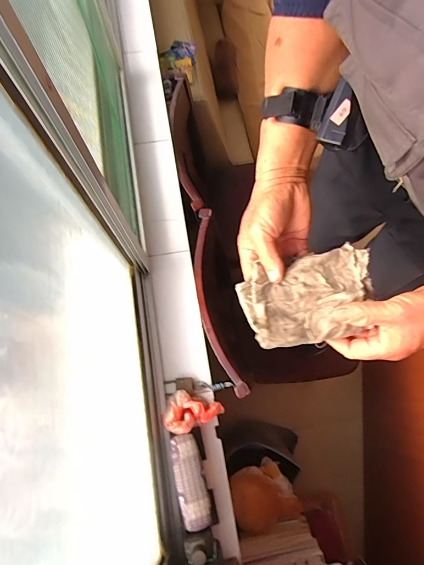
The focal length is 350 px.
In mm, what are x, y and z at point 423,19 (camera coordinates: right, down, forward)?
(130, -163, 219)

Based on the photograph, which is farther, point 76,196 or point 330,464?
point 330,464

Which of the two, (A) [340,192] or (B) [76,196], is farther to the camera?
(A) [340,192]

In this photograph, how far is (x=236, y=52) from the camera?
59.59 inches

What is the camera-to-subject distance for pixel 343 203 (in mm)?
650

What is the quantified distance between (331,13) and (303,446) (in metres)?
1.441

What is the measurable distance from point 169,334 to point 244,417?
2.441ft

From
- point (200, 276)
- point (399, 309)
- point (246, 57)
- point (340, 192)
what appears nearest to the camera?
point (399, 309)

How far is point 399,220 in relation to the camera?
1.797 ft

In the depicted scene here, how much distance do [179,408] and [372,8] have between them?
2.087ft

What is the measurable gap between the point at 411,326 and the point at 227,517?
531 mm

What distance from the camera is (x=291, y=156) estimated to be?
0.403m

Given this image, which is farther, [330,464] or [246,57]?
[246,57]

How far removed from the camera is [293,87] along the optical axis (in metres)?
0.378

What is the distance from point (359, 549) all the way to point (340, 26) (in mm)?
1547

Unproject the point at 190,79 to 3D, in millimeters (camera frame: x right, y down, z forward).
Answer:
(-66, -640, 1115)

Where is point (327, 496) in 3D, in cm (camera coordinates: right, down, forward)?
(43.1, 80.1, 132.7)

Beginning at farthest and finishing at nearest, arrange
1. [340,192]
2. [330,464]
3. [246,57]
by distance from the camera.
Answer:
1. [246,57]
2. [330,464]
3. [340,192]

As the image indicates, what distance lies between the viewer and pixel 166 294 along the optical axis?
820mm

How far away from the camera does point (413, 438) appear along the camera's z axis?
1.005 meters

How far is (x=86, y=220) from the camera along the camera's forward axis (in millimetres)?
514

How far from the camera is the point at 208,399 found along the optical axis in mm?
731

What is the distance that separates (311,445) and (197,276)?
98.5 centimetres
